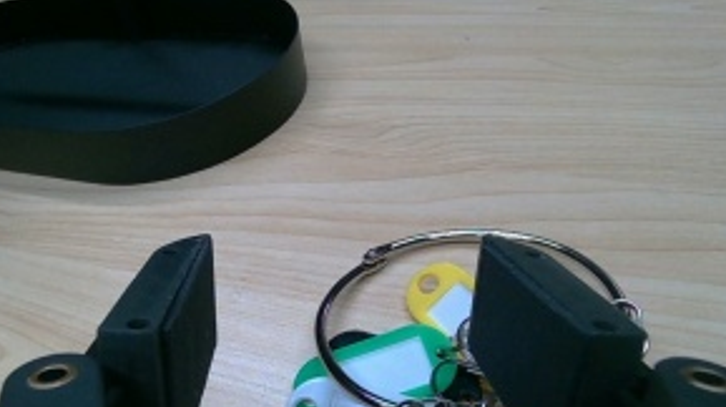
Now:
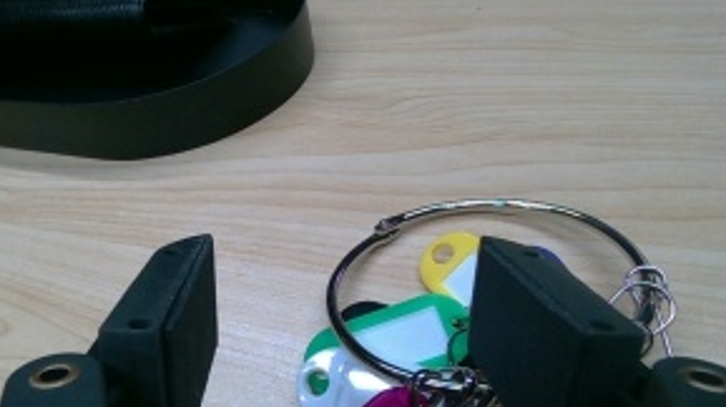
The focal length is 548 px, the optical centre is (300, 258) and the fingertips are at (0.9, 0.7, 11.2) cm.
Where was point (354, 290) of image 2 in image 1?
[342, 318]
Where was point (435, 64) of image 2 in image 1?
[424, 93]
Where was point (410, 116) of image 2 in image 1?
[399, 145]
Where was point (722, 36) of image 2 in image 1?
[699, 69]
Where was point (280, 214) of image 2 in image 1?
[271, 242]
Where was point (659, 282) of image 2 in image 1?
[633, 315]
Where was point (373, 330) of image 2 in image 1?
[358, 360]
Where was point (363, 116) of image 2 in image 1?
[353, 144]
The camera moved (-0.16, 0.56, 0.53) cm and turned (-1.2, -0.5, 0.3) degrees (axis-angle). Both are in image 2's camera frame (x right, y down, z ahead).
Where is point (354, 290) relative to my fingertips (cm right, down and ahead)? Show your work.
In image 1: (342, 318)
Lens distortion: small
Without the rotation = (342, 318) rotated by (1.2, 0.5, -0.3) degrees = (347, 306)
Parallax in y = 306 - 290 = 16 px
Pixels from centre = 306 - 258 = 48 px
Depth = (focal length * move down - pixels from centre * move ahead) / parallax = (548 * 0.56 - 48 * 0.53) / 16 = (306.88 - 25.44) / 16 = 281.44 / 16 = 17.6 cm
Right of the camera = (x - centre x) * depth / focal length = (354 - 300) * 17.6 / 548 = 1.7 cm
Down from the camera = (y - centre y) * depth / focal length = (290 - 258) * 17.6 / 548 = 1.0 cm
Offset = (right, down, depth) - fingertips = (1.7, 1.0, 17.6) - (0.9, 0.7, 11.2) = (0.8, 0.3, 6.4) cm
Between the fingers? no
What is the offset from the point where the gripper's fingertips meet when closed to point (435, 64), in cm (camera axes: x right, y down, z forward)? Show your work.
In image 1: (424, 93)
Lens distortion: small
Without the rotation = (424, 93) rotated by (1.2, 0.5, -0.3) degrees = (429, 79)
Parallax in y = 79 - 64 = 15 px
Pixels from centre = 79 - 258 = -179 px
Depth = (focal length * move down - pixels from centre * move ahead) / parallax = (548 * 0.56 - (-179) * 0.53) / 15 = (306.88 - (-94.87)) / 15 = 401.75 / 15 = 26.8 cm
Right of the camera = (x - centre x) * depth / focal length = (435 - 300) * 26.8 / 548 = 6.6 cm
Down from the camera = (y - centre y) * depth / focal length = (64 - 258) * 26.8 / 548 = -9.5 cm
Offset = (right, down, depth) - fingertips = (6.6, -9.5, 26.8) - (0.9, 0.7, 11.2) = (5.7, -10.2, 15.6) cm
Between the fingers? no
